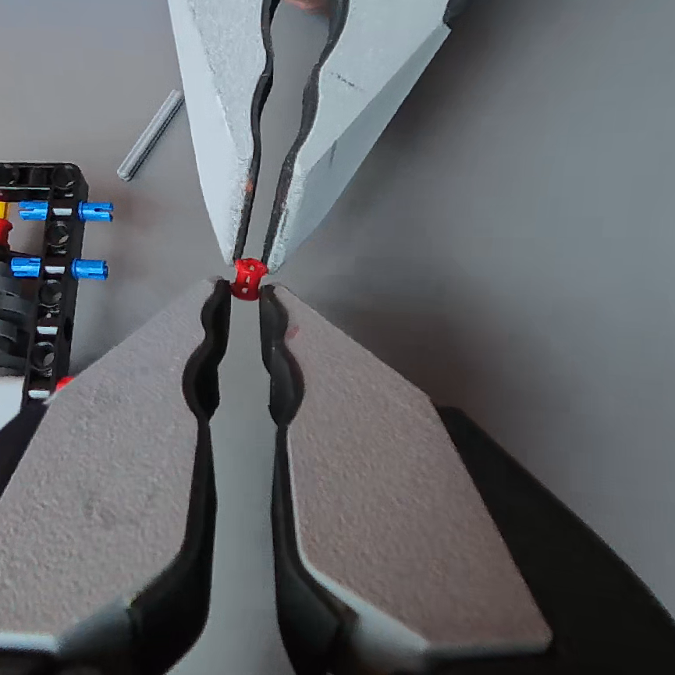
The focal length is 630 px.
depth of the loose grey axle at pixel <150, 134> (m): 0.203
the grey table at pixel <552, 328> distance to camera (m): 0.190
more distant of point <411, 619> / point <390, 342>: point <390, 342>
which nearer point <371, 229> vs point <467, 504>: point <467, 504>
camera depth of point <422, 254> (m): 0.197
